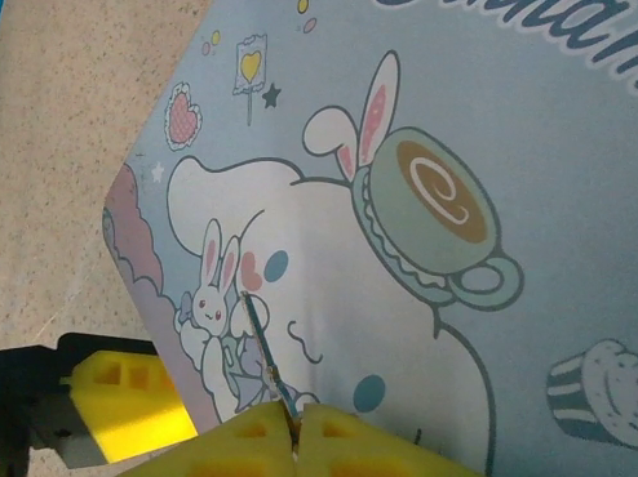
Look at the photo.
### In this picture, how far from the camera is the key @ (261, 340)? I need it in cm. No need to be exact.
11

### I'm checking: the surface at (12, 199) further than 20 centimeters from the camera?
Yes.

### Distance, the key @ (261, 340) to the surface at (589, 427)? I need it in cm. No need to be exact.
6

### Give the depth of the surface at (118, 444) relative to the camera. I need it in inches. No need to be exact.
7

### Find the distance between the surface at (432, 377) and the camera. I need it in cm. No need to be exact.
8

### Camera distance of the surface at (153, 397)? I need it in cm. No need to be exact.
17

